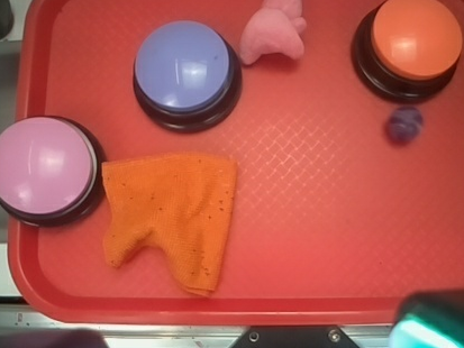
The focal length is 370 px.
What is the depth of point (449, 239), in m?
0.296
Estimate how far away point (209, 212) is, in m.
0.278
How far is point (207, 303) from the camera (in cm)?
28.6
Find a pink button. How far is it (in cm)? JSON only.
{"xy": [42, 162], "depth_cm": 25.8}
